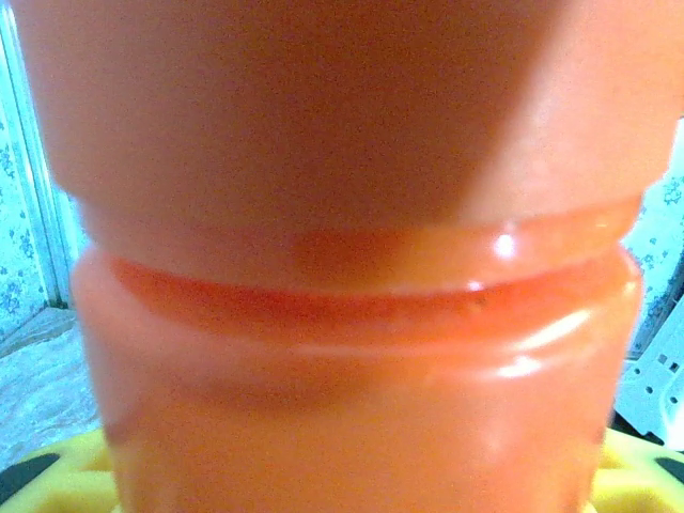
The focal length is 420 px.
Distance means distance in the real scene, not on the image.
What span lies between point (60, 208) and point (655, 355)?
0.793 meters

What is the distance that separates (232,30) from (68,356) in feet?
2.189

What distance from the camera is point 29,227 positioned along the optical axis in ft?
2.092

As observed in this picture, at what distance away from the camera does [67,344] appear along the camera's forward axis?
593 mm

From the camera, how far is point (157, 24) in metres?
0.043

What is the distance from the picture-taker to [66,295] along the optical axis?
707mm

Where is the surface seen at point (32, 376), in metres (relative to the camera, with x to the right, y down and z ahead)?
(-0.405, 0.154, 0.533)

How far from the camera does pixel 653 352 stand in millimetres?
363

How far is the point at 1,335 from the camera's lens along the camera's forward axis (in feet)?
1.984

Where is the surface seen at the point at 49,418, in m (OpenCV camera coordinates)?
(-0.345, 0.187, 0.480)

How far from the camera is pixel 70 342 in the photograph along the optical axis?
59.8cm

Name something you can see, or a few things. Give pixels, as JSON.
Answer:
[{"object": "glossy translucent orange bottle", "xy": [342, 363]}]

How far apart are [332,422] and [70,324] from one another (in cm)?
72.7

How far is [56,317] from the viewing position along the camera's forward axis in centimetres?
64.8
